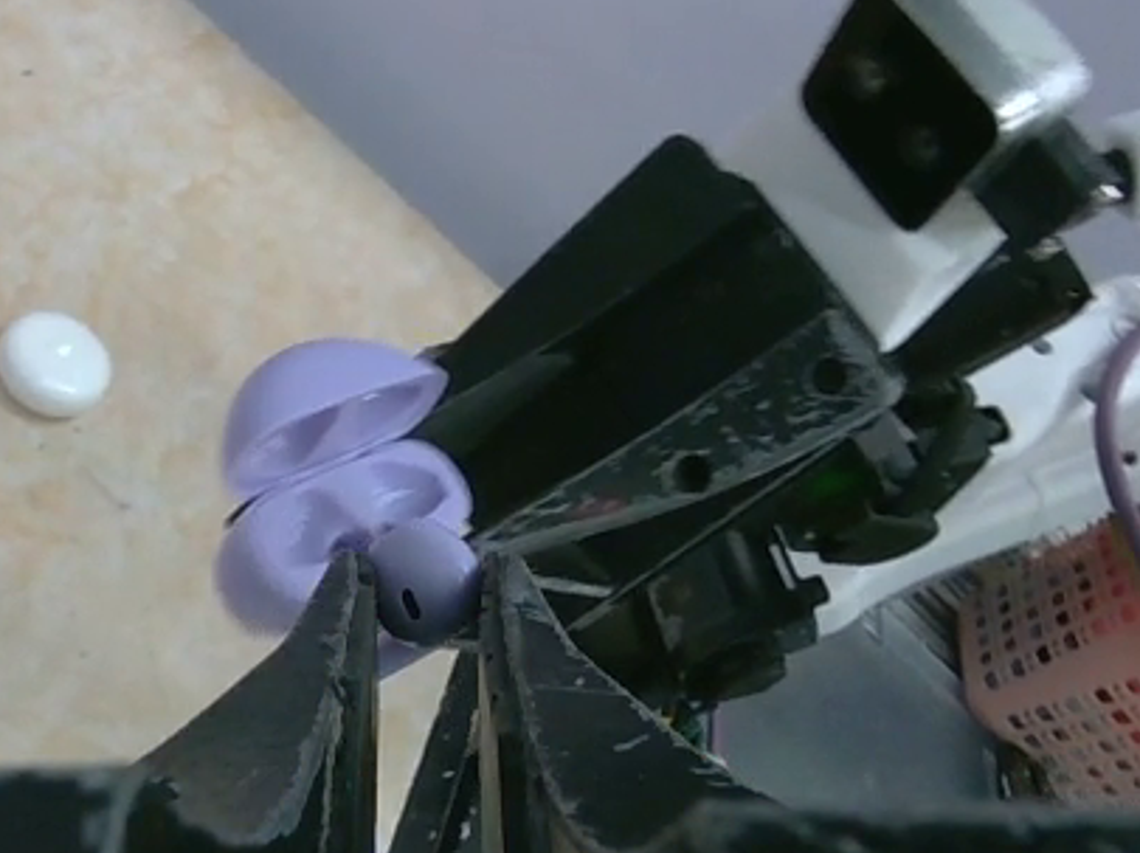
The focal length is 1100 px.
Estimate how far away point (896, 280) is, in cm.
23.1
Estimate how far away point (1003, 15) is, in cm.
19.9
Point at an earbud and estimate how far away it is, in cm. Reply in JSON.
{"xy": [429, 572], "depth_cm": 13.7}
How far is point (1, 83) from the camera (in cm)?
56.3
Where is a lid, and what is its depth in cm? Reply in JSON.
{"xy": [330, 398], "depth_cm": 17.6}
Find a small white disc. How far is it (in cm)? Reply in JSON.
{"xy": [54, 367], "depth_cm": 46.8}
